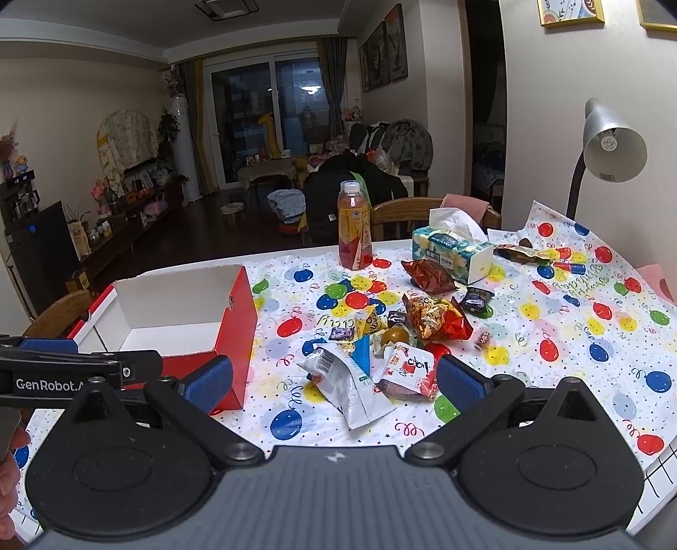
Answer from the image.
the orange drink bottle broader than 10 centimeters No.
Real size comparison: the dark red bag versus the orange drink bottle. Which is bigger? The orange drink bottle.
Who's closer to the camera, the orange drink bottle or the red cardboard box located at [237, 322]? The red cardboard box.
Roughly how far is the orange drink bottle located at [355, 226] from the tissue box located at [452, 250] in the actual scene? Use cm. Around 19.8 centimeters.
In the actual world, the dark red bag located at [427, 275] is how far from the balloon tablecloth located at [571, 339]? Use cm. Around 29.0 centimeters.
